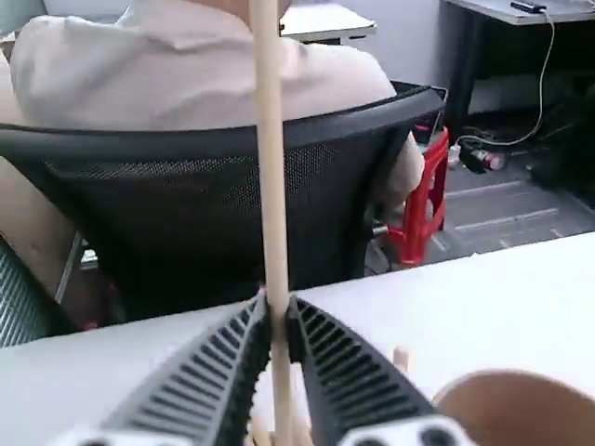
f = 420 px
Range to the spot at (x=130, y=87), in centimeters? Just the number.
42.3
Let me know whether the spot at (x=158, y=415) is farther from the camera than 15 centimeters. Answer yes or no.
no
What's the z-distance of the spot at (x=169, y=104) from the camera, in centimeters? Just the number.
42.3
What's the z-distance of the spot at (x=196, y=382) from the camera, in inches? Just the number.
3.5
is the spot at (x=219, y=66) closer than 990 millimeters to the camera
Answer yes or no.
yes
